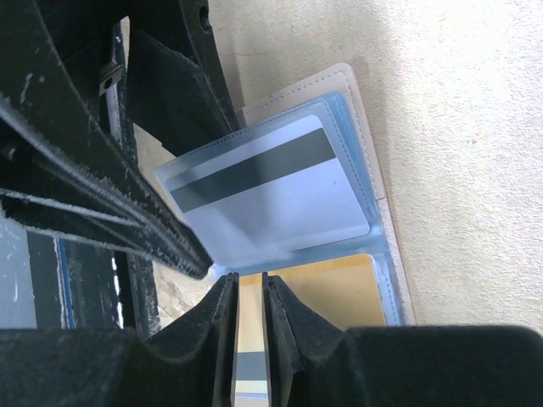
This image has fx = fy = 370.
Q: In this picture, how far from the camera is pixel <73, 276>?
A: The depth is 273 millimeters.
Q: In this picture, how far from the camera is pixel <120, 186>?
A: The depth is 111 millimeters.
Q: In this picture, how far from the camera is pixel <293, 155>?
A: The depth is 148 millimeters.
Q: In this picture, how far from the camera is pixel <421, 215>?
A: The depth is 149 millimeters.
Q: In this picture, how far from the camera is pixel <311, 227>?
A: The depth is 161 millimeters.
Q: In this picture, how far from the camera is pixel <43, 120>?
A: The depth is 88 millimeters.
